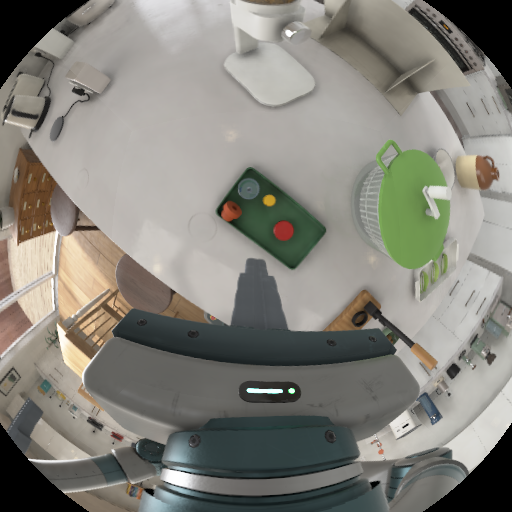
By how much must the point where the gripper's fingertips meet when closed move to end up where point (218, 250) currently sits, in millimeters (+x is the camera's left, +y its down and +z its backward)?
(88, -27, -224)

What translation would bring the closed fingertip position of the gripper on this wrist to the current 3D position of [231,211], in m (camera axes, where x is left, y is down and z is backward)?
(0.048, -0.104, -0.153)

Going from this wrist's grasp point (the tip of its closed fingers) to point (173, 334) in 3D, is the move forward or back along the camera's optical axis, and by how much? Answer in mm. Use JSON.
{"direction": "back", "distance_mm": 144}

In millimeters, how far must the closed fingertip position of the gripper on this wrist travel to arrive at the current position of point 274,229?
212

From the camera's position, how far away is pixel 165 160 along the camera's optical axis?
361 mm

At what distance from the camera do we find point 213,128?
34.3cm

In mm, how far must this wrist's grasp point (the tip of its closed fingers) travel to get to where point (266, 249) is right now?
213

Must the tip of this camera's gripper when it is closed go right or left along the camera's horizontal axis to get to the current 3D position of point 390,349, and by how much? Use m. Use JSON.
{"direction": "right", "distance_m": 0.064}

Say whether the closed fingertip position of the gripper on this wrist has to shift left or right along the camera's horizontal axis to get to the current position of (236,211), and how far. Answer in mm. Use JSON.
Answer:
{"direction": "left", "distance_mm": 39}

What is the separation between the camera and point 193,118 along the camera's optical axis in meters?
0.332

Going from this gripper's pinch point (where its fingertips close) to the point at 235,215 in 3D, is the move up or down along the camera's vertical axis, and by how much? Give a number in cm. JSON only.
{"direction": "up", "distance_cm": 9.7}

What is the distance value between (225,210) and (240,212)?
35 millimetres

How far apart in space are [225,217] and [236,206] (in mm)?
35

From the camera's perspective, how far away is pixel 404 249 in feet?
0.910

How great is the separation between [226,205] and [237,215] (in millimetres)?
31

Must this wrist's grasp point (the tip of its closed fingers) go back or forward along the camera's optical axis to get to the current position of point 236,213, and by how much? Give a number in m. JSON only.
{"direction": "forward", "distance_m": 0.162}

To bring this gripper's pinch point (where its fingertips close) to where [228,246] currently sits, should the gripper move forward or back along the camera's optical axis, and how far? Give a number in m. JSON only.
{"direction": "forward", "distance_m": 0.222}

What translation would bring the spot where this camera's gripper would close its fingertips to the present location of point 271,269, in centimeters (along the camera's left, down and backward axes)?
(-3.9, 1.9, -24.1)

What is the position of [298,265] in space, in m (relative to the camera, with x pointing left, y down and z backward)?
(-0.101, 0.023, -0.428)

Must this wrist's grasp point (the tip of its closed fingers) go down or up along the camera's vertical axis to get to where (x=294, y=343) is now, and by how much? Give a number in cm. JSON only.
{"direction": "down", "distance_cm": 2.2}
